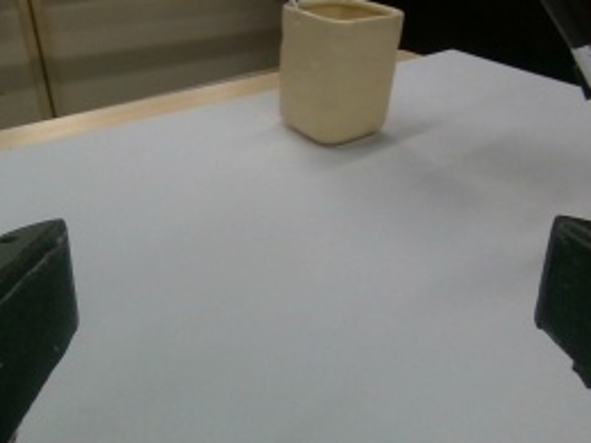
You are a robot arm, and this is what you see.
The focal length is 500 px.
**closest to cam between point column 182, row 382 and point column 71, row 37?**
Point column 182, row 382, I think.

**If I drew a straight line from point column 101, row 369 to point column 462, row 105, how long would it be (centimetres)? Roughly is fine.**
Approximately 45 cm.

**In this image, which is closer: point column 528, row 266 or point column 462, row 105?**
It's point column 528, row 266.

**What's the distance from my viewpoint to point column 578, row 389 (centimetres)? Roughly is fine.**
Around 24 cm.

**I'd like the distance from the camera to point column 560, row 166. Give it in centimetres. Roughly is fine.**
That's 43 cm.

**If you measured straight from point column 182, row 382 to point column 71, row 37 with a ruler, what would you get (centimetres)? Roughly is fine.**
About 144 cm, straight-line.

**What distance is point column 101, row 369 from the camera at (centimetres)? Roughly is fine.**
Close to 23 cm.

